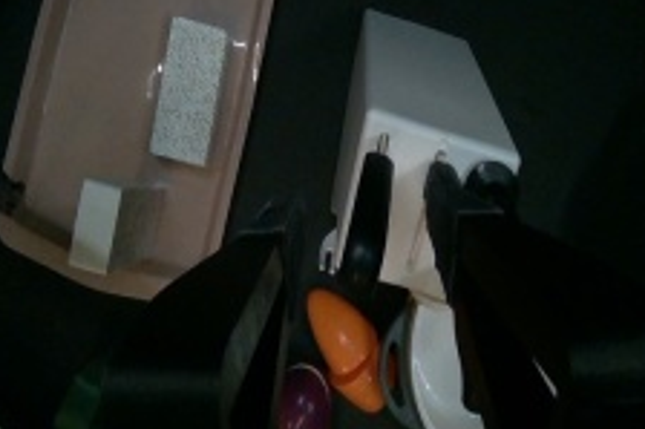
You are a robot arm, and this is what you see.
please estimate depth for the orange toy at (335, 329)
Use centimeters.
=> 29.3 centimeters
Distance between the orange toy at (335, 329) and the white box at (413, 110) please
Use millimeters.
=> 139 millimeters
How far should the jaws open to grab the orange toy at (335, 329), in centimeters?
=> 3.6 centimeters
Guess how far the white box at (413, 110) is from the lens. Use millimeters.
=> 205 millimeters
